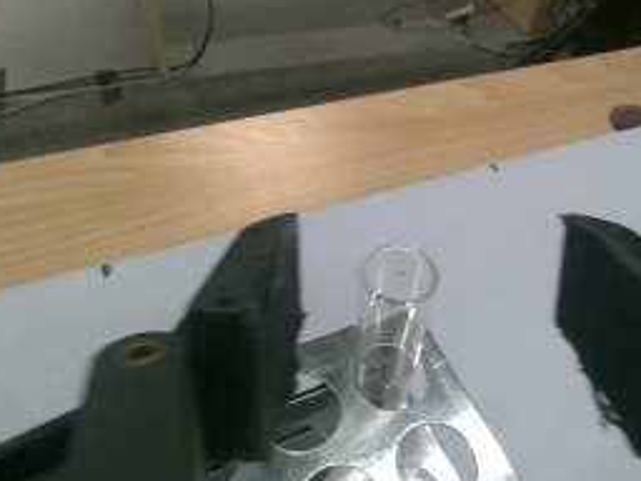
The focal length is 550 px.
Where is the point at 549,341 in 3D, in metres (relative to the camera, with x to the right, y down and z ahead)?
(0.098, 0.043, 0.222)

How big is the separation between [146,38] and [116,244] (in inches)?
59.59

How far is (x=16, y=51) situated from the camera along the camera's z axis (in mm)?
1550

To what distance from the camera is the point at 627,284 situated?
0.076m

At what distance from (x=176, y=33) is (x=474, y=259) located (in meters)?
1.608

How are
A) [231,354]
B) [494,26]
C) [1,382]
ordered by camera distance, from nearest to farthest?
[231,354], [1,382], [494,26]

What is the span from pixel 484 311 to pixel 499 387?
35mm

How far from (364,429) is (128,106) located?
1.440m

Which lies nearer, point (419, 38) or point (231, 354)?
point (231, 354)

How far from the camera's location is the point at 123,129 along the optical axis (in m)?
1.367

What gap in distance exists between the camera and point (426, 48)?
5.481 ft

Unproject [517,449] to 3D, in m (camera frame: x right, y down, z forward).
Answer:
(0.073, 0.077, 0.193)

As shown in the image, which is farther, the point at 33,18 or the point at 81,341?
the point at 33,18

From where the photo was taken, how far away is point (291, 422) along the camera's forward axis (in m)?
0.123

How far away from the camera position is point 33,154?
1.293 meters

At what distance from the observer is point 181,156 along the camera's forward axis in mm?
315

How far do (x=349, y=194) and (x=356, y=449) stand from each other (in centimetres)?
19.7

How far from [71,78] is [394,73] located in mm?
865

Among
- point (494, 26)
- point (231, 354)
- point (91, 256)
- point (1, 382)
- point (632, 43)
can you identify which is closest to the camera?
point (231, 354)

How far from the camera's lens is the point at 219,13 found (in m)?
1.739

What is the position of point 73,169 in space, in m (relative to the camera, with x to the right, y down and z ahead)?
(-0.131, -0.038, 0.306)

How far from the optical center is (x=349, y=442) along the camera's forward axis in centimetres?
12.0

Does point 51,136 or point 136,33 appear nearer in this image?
point 51,136
